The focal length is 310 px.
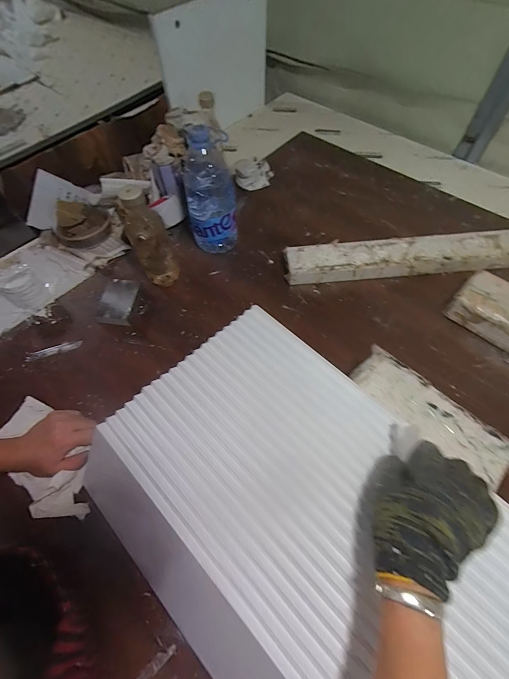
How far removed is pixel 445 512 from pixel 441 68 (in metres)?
1.554

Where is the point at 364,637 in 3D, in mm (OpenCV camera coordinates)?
(108, 294, 307)

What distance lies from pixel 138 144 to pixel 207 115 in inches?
9.71

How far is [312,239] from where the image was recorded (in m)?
0.793

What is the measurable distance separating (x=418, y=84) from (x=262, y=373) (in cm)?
138.9

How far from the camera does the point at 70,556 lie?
44.5 centimetres

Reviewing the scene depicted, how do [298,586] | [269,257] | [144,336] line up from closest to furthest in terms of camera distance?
[298,586] → [144,336] → [269,257]

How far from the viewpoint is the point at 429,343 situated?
0.618 meters

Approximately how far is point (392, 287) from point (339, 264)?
0.432ft

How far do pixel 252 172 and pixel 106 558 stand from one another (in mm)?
937

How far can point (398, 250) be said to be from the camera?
69.8cm

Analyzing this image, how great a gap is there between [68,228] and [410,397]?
3.085 feet

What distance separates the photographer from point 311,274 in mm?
684

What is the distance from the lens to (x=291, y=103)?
1232 mm

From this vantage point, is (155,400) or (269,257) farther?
(269,257)

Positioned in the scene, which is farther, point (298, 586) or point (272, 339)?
point (272, 339)

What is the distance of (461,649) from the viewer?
0.306 meters

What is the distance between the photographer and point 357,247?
2.323 ft

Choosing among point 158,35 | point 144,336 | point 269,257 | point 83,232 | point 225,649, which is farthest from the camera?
point 158,35

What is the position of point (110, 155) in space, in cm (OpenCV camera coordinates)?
(-47.0, -60.0, 101.2)

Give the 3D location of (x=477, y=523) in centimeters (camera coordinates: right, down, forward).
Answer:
(20.7, 17.0, 28.8)

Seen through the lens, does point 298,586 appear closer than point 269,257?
Yes

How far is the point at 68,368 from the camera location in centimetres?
63.8
